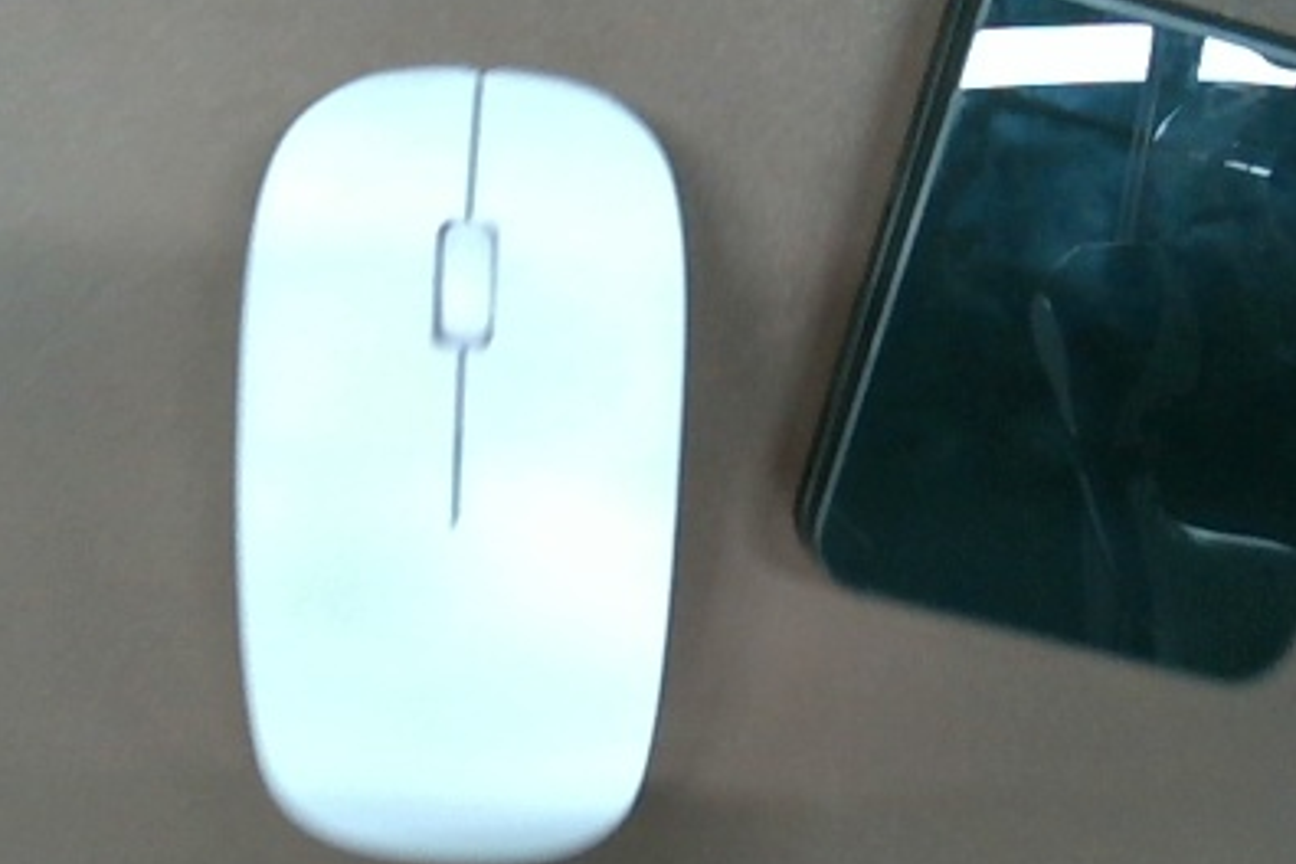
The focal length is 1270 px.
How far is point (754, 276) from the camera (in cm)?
17.5
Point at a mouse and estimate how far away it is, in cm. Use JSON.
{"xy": [463, 273], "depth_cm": 15.0}
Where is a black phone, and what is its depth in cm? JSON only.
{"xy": [1170, 240], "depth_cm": 16.2}
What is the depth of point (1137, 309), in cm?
16.4
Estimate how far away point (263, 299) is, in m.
0.154
